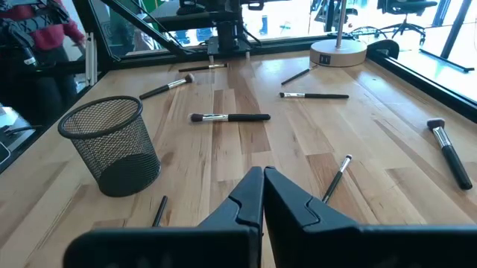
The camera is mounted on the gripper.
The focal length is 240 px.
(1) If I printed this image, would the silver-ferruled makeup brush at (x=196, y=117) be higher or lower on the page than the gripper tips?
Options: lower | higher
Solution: higher
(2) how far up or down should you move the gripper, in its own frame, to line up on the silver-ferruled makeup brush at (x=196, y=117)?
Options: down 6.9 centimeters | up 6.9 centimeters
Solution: down 6.9 centimeters
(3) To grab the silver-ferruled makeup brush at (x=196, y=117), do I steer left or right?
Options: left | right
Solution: left
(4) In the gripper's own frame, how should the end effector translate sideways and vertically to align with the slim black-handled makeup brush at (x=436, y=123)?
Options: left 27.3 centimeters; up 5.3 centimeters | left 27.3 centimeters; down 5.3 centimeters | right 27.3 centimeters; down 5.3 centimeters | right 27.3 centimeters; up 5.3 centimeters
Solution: right 27.3 centimeters; down 5.3 centimeters
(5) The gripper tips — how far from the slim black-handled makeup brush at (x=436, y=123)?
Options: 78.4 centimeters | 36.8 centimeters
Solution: 36.8 centimeters
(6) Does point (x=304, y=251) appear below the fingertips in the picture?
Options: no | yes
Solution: yes
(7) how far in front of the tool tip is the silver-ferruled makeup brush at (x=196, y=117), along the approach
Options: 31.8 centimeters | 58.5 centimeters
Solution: 31.8 centimeters
